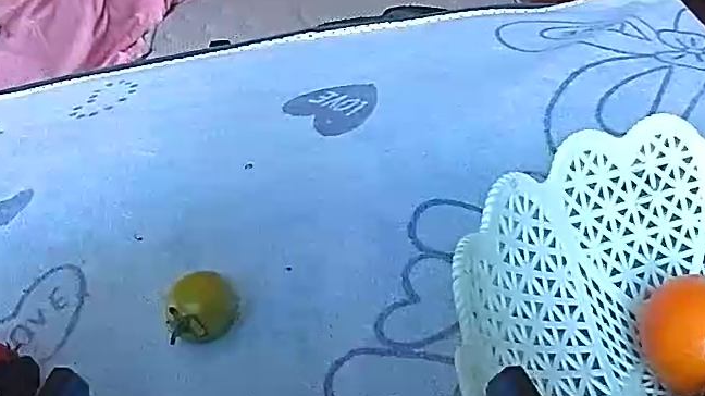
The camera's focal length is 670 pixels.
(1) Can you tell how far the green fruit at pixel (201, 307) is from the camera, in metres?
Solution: 0.257 metres
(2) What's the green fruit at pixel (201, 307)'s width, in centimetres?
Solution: 2.9 centimetres
